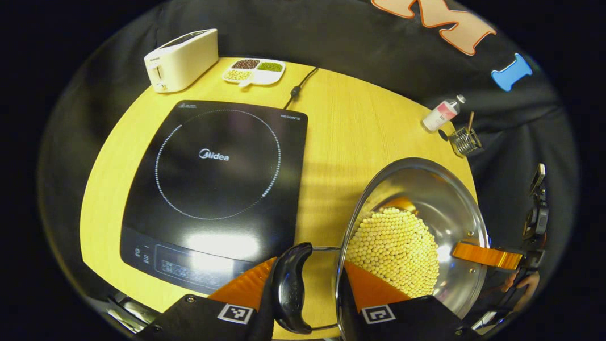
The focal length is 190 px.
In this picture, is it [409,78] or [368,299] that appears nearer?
[368,299]

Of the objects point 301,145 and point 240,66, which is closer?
point 301,145

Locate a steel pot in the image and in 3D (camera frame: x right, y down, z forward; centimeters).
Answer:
[444,205], at (20.3, 5.1, 19.6)

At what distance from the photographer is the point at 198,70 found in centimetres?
33.1

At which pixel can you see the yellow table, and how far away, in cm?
(354,125), 39.2 cm

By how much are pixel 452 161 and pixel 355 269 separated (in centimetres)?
58.1

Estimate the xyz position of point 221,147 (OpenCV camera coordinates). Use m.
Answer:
(-0.120, -0.041, 0.247)

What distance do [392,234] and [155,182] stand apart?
0.34 meters

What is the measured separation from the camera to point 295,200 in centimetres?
23.9

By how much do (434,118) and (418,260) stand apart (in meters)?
0.45

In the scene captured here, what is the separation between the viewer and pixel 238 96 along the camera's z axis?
1.172 ft

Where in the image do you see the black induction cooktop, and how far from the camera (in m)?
(217, 171), 0.230 m

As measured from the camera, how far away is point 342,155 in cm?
34.7

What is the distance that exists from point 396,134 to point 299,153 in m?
0.29

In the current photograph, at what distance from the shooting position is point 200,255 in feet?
0.57

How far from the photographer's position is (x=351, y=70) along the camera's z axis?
17.69 inches

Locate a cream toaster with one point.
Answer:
(180, 61)

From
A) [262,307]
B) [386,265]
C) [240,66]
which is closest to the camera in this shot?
[262,307]

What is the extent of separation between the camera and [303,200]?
0.938ft

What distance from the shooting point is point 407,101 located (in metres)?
0.51

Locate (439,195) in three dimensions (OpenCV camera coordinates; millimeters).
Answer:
(185, 33, 194)
